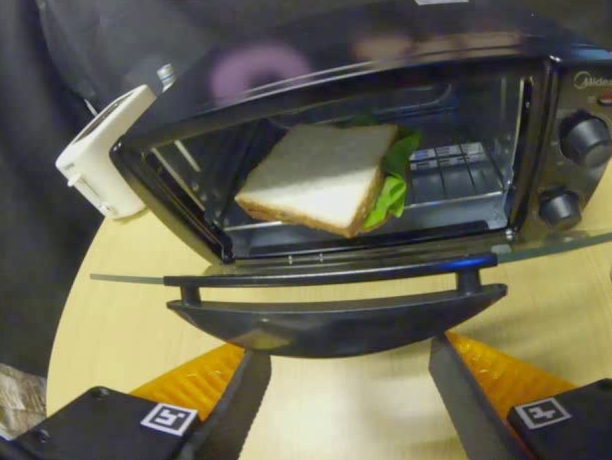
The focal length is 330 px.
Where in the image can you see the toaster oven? [397, 135]
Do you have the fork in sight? No
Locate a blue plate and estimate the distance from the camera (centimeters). No blue plate in this image
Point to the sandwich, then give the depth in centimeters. [319, 177], 23 centimeters
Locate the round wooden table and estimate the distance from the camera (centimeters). [347, 435], 20 centimeters
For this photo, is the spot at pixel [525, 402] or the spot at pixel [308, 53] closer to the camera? spot at pixel [525, 402]
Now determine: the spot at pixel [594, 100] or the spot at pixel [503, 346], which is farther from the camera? spot at pixel [503, 346]
